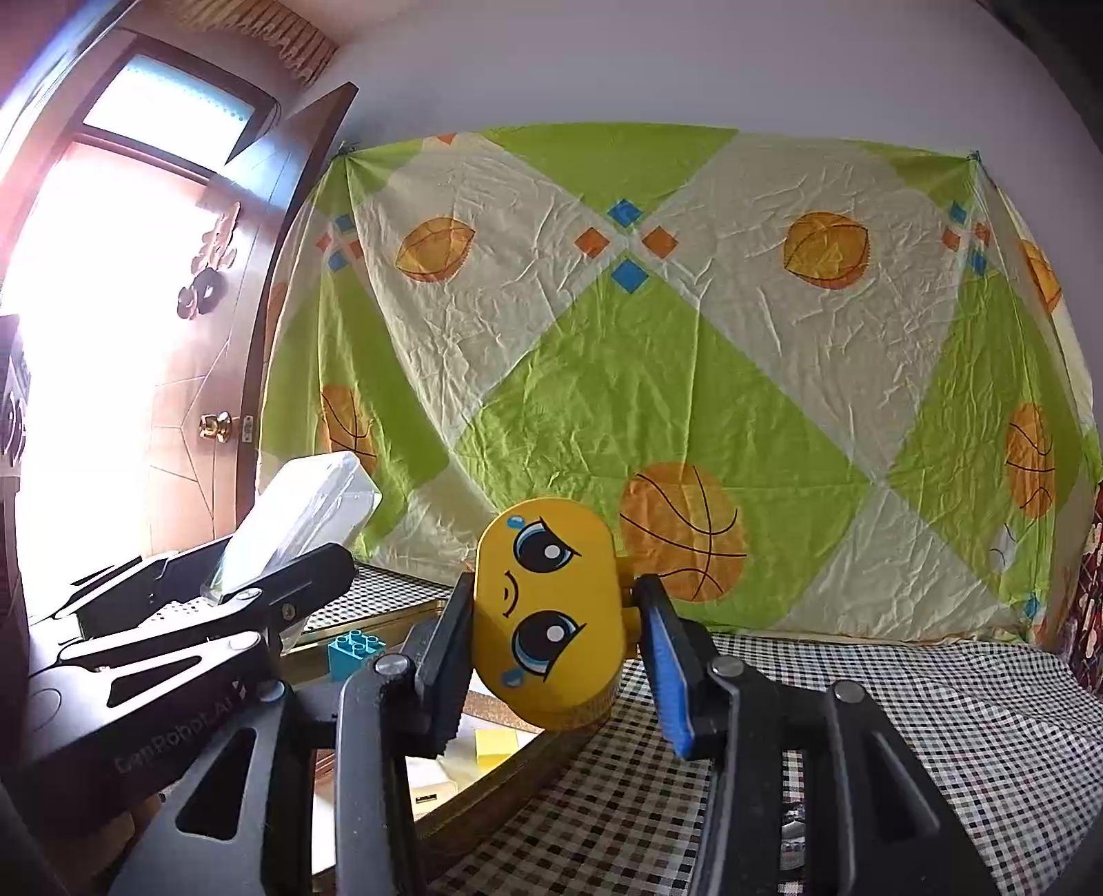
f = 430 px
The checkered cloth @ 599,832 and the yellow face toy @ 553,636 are 179 mm apart.
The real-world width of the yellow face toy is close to 41 mm.
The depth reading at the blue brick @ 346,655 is 241 mm.
